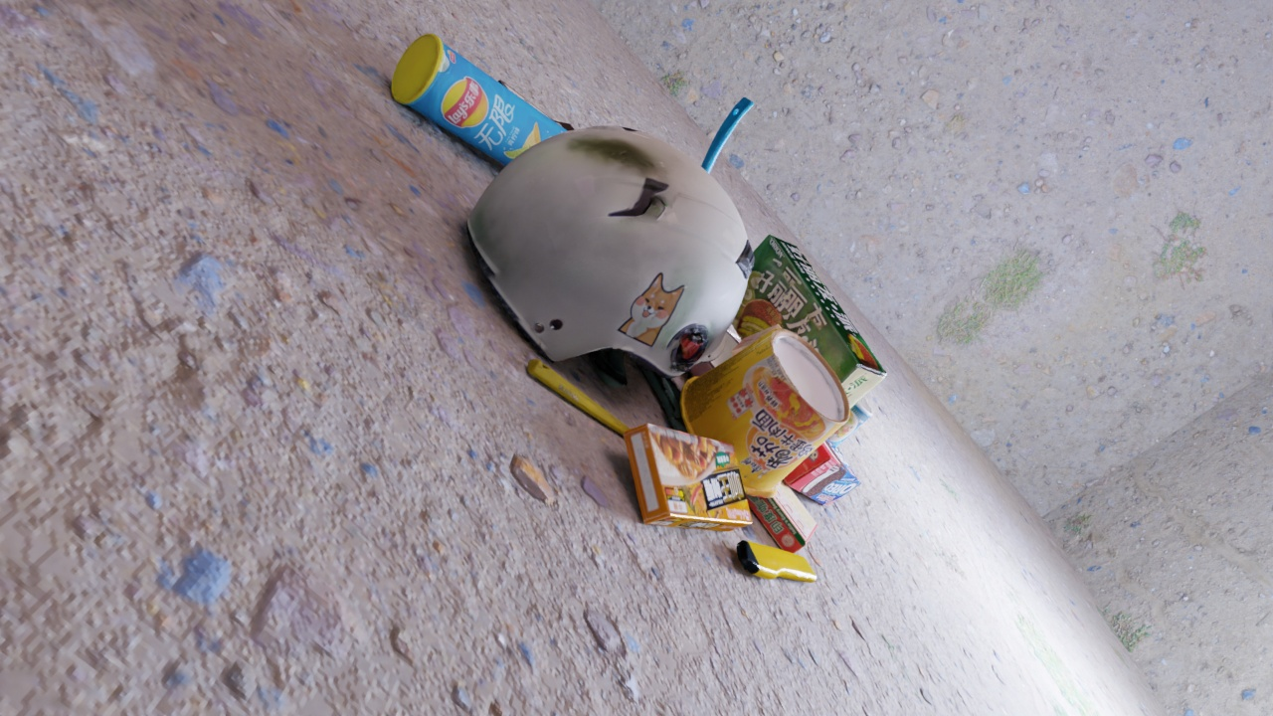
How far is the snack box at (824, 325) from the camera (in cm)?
112.7
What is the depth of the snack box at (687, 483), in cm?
75.3
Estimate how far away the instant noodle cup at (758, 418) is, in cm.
87.0
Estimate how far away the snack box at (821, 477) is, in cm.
103.1
